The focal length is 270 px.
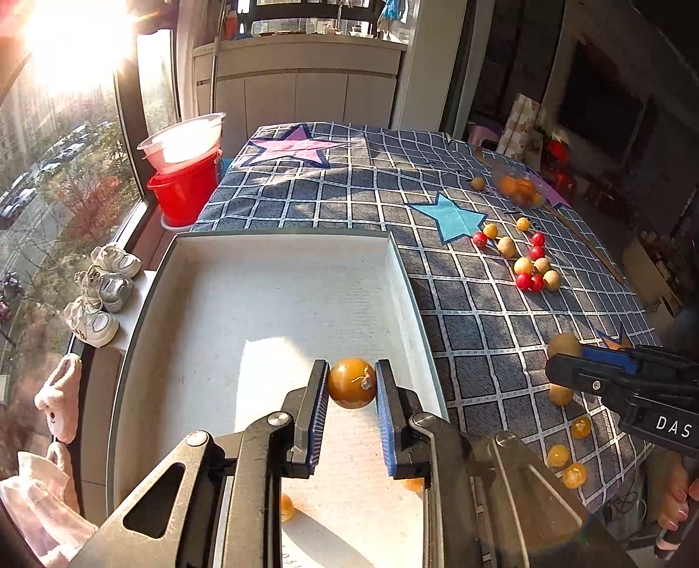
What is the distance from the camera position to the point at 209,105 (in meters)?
1.036

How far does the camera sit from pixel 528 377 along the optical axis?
0.655ft

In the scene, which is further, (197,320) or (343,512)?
(197,320)

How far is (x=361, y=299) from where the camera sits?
23.1 centimetres

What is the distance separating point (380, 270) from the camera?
9.91 inches

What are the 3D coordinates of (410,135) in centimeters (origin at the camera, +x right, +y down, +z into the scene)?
(13.4, -38.0, 53.4)

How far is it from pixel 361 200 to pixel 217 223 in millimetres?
184

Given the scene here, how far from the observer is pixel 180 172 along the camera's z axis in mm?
799

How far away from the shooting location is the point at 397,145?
1.666ft

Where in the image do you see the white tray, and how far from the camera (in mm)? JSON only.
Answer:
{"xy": [284, 280], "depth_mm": 234}

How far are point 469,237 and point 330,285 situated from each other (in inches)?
7.93

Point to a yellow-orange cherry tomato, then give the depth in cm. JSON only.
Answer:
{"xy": [351, 383], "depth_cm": 10.7}

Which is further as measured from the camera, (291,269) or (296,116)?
(296,116)

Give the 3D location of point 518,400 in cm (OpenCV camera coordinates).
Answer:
(14.2, 8.6, 18.6)

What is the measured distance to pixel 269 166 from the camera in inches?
14.93

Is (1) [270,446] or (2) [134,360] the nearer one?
(1) [270,446]

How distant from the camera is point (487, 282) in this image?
0.888ft

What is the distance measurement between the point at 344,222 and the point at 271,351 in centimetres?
18.0

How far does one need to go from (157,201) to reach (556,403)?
1479 millimetres

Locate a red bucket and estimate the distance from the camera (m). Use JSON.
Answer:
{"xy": [185, 192], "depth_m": 0.882}
